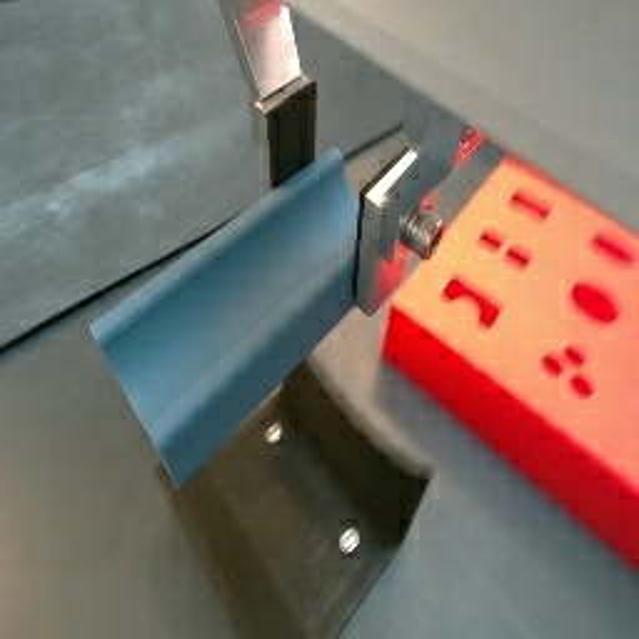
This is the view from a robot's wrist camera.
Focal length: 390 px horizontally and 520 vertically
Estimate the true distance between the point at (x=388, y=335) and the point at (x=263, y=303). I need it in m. 0.205 meters
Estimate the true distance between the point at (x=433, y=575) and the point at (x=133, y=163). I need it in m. 0.363 meters
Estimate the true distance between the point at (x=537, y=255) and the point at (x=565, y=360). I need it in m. 0.089 meters
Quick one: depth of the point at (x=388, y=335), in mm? 318 millimeters
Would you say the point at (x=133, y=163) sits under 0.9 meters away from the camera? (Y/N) Y
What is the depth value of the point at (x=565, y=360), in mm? 275 millimeters
